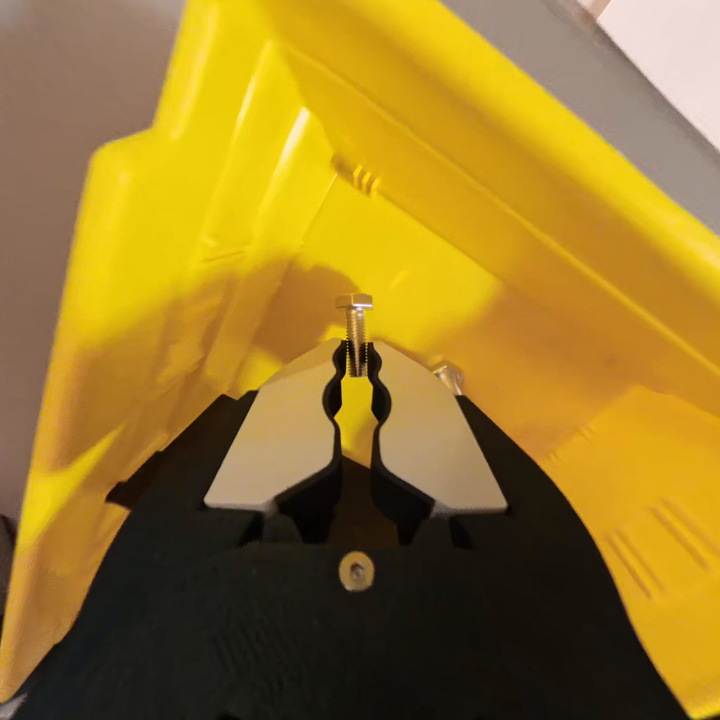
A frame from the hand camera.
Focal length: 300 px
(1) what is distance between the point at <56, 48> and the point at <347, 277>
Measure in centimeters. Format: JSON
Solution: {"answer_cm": 14.5}
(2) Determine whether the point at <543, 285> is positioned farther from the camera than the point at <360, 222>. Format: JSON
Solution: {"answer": false}
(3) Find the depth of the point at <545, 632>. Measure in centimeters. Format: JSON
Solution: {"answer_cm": 4.4}
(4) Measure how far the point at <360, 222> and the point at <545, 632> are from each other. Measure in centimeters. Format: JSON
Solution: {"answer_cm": 14.2}
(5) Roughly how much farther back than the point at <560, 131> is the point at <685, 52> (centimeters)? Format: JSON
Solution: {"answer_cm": 7.1}
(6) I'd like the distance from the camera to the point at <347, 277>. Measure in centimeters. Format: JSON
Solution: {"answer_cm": 15.0}
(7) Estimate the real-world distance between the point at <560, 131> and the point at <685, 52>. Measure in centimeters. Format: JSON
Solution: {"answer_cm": 14.2}
